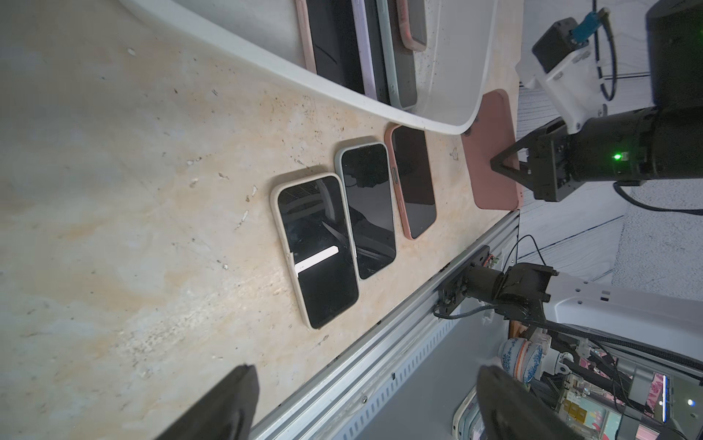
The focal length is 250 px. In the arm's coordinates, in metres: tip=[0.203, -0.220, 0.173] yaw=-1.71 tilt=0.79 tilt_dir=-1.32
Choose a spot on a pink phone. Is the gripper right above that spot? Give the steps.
Pink phone: pixel (411, 175)
Spot straight below the gripper: (232, 268)
Error right in the image ≈ 0.230 m
Error up in the image ≈ 0.075 m
Image right, in the arm's axes = (cos(yaw), sin(yaw)) = (cos(-1.71), sin(-1.71)) = (-0.139, -0.990)
Image up, in the arm's axes = (-sin(yaw), cos(yaw)) = (0.990, -0.139)
Move = error right · image right + error up · image up = 0.230 · (-0.139, -0.990) + 0.075 · (0.990, -0.139) = (0.042, -0.238) m
Target = tip + move = (0.203, -0.220) + (0.042, -0.238) = (0.245, -0.458) m
Distance to move = √(0.042² + (-0.238)²) = 0.242 m
Lined up (within 0.02 m)? 0.242 ≥ 0.02, so no
